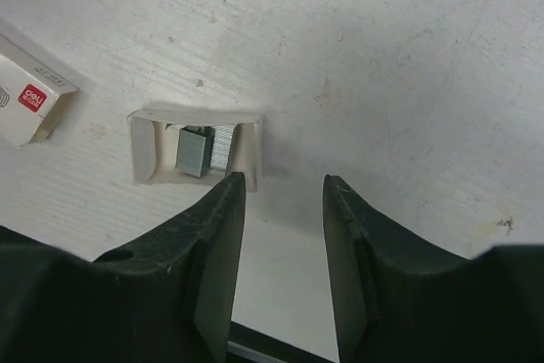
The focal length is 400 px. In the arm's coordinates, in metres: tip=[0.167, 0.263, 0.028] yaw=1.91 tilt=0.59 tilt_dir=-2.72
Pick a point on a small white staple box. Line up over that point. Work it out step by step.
Small white staple box: at (17, 96)
Going straight down, the gripper lands at: (288, 158)
Offset right in the image ~ -0.103 m
Offset up in the image ~ 0.029 m
Image right, in the arm's axes = (cos(yaw), sin(yaw)) = (cos(1.91), sin(1.91)) = (-0.333, 0.943)
Image up, in the arm's axes = (-sin(yaw), cos(yaw)) = (-0.943, -0.333)
Move = offset right * image right + offset up * image up = -0.103 * (-0.333, 0.943) + 0.029 * (-0.943, -0.333) = (0.007, -0.107) m
New position = tip + move = (0.167, 0.263) + (0.007, -0.107) = (0.174, 0.156) m
Distance to move = sqrt(0.007**2 + (-0.107)**2) = 0.107 m
Lined up to begin with (within 0.02 m)? 0.107 >= 0.02, so no
